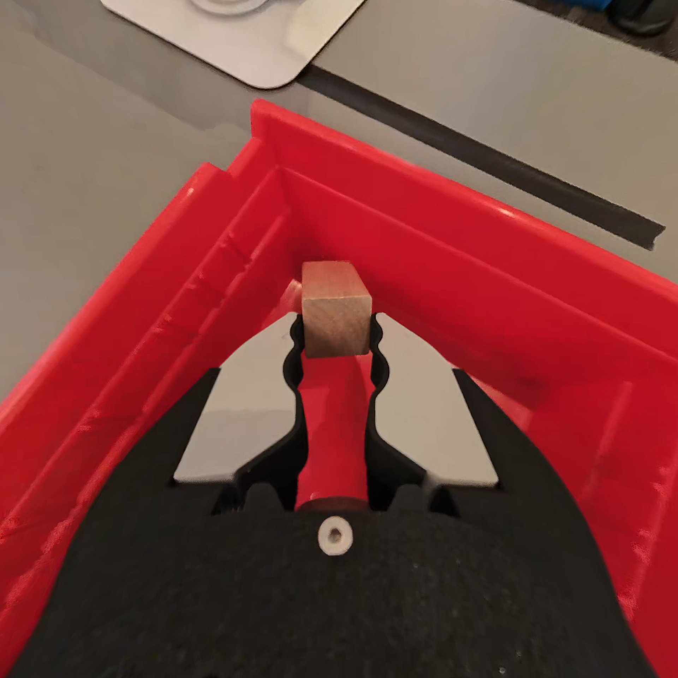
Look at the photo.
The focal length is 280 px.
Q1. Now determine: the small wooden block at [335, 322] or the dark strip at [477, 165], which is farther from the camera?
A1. The dark strip

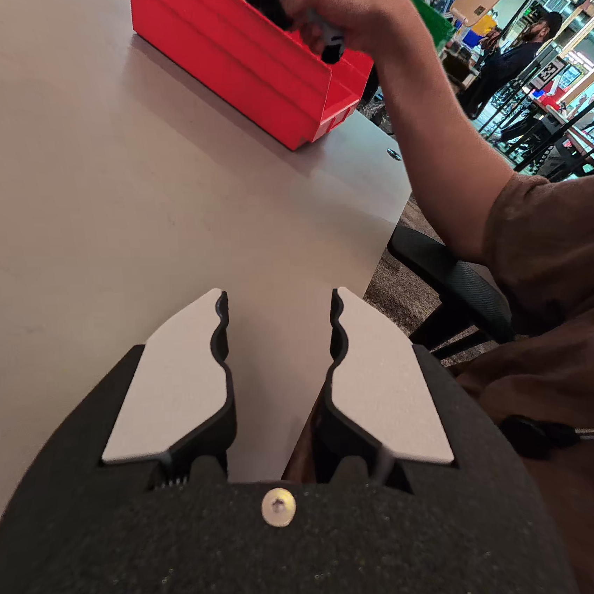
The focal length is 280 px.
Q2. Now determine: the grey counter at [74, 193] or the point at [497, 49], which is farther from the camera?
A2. The point at [497, 49]

